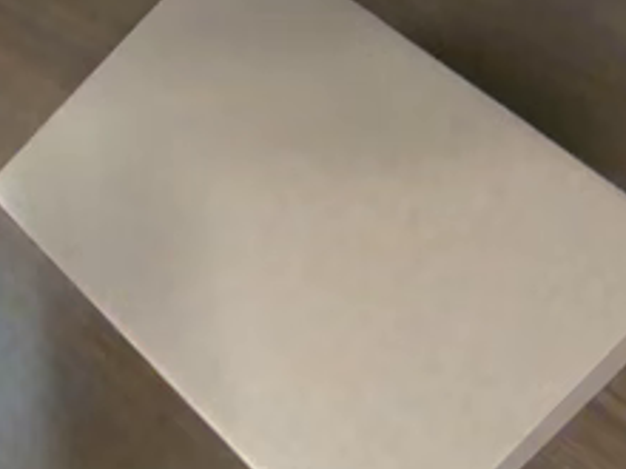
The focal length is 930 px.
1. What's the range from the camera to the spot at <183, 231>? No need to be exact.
31cm from the camera.
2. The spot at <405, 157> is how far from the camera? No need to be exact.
The camera is 30cm from the spot at <405, 157>.
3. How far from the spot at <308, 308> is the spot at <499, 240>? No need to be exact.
It's about 6cm.
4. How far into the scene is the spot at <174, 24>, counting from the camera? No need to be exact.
Roughly 34cm.
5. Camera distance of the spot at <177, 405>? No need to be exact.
Close to 40cm.
